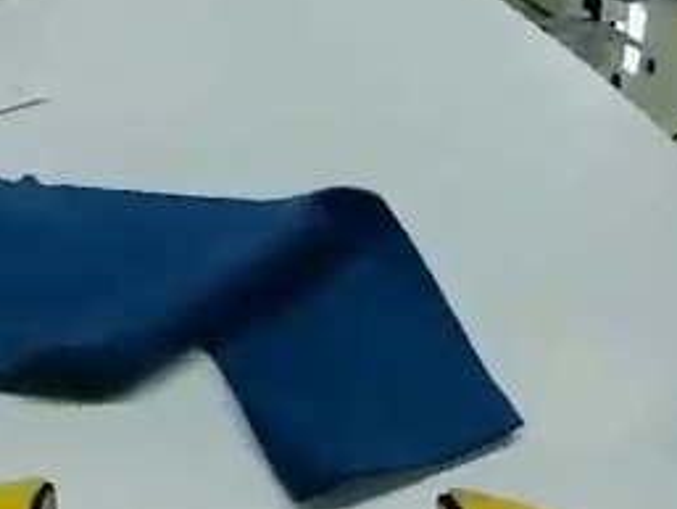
> The point at (x=138, y=304) — depth in centimeters? Round it.
22
> Depth of the point at (x=169, y=38) from the viewer in centimeters? Round it.
51
> Give me the direct distance from the point at (x=446, y=399) to the point at (x=135, y=373). Give it in centimeters. Round it.
12
> Let me know whether the point at (x=135, y=373) is farther from the camera than 10 cm. Reply YES or NO.
YES
> For this image, is the point at (x=388, y=483) less than 30 cm away from the camera? Reply YES or NO.
YES
